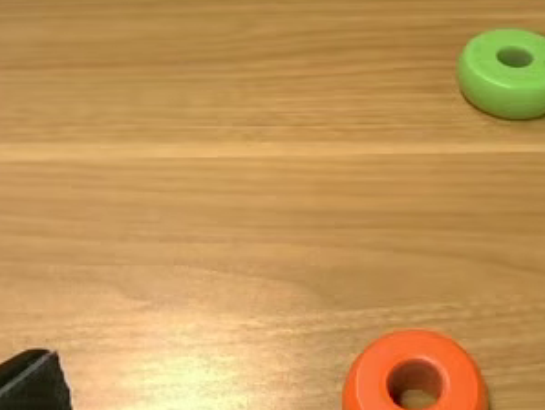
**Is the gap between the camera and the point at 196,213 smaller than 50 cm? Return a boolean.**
true

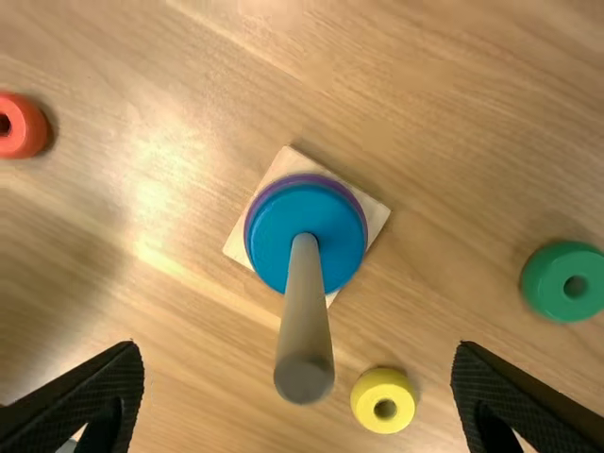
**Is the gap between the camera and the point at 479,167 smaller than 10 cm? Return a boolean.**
false

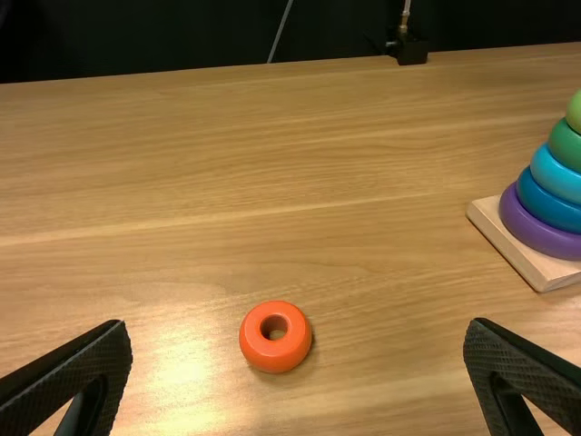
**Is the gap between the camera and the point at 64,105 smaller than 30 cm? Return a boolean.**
false

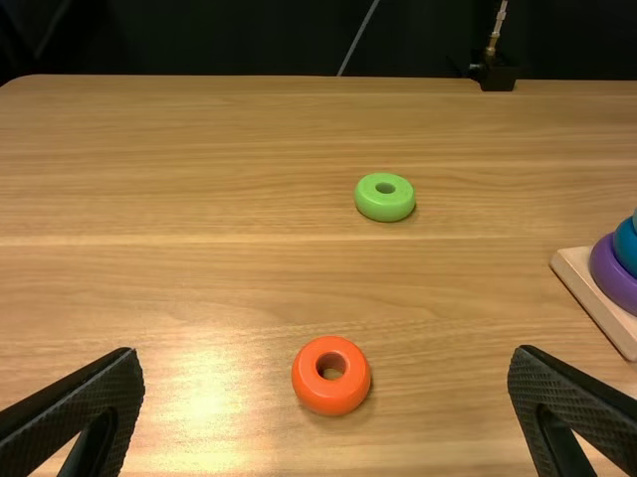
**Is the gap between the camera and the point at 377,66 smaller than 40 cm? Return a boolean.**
false

